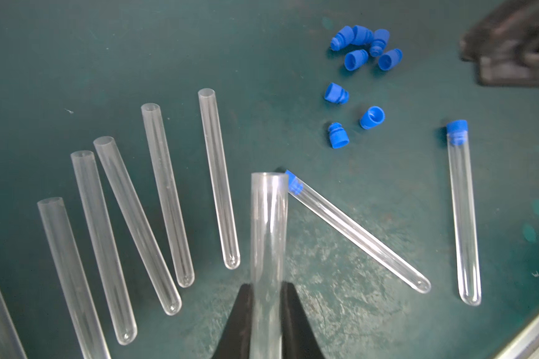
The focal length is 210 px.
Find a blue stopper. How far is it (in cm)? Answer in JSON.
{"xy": [374, 117], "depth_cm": 19.8}
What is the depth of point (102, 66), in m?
0.194
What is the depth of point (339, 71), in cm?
21.4
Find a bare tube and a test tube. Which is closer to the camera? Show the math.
Bare tube: at (53, 213), depth ≈ 17.3 cm
Test tube: at (207, 99), depth ≈ 19.8 cm
Compare the depths: 17.3 < 19.8
Answer: bare tube
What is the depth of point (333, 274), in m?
0.187
